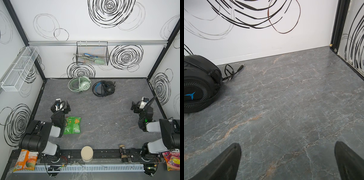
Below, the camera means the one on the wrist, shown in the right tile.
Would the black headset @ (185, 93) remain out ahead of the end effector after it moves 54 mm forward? Yes.
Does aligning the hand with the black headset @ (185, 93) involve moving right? No.
